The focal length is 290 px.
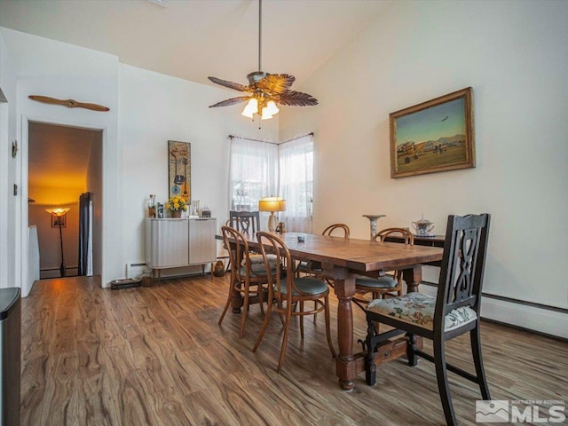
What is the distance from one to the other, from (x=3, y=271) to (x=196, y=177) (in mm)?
2649

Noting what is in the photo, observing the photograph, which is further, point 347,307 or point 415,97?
point 415,97

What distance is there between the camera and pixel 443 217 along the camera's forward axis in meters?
3.22

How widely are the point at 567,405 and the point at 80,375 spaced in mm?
2811

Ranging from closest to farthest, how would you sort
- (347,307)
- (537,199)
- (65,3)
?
(347,307) → (537,199) → (65,3)

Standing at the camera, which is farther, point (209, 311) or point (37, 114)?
point (37, 114)

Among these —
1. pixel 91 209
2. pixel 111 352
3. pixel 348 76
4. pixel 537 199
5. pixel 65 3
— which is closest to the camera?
pixel 111 352

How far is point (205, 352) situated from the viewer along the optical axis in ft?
7.09

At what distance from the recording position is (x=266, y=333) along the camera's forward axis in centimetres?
252

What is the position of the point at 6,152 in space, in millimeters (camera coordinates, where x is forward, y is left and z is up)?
(3104, 2937, 644)

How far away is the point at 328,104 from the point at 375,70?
3.03 feet

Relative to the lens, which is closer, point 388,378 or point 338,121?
point 388,378

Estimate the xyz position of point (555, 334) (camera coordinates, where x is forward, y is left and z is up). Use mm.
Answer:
(2418, -2237, -1000)

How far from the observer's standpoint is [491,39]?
281 centimetres

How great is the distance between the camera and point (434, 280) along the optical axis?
335 cm

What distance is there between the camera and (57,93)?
12.5 ft

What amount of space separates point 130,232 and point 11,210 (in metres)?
1.36

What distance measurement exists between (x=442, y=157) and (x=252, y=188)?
319 cm

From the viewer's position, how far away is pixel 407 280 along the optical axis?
2188 mm

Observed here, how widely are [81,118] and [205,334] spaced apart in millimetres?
3417

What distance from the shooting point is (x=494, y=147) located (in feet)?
9.18

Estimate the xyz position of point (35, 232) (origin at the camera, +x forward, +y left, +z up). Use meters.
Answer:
(4.32, 3.67, -0.28)

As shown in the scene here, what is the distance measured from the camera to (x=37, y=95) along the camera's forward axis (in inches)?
145
